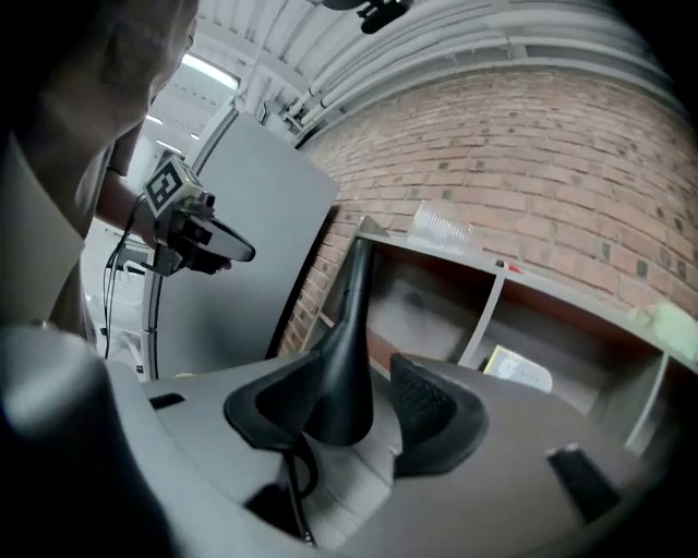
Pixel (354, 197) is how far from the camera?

71.4 centimetres

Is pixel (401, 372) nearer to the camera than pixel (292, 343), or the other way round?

Pixel (401, 372)

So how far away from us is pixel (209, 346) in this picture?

51.6 centimetres

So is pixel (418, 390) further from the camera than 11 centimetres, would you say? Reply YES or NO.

NO

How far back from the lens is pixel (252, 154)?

42.8 centimetres

